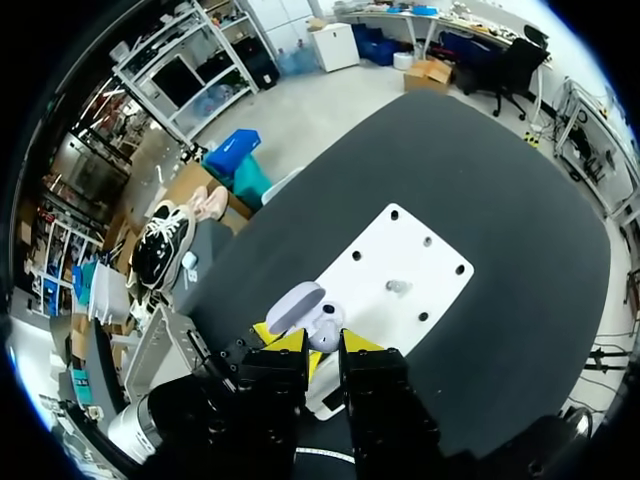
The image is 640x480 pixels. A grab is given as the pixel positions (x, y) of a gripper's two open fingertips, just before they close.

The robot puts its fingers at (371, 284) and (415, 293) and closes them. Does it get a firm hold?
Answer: No

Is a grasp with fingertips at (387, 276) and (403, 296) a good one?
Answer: Yes

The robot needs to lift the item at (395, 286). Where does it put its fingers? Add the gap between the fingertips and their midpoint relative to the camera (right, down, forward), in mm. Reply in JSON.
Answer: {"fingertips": [[382, 292], [406, 281]], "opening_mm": 34, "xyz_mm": [89, 46, 256]}

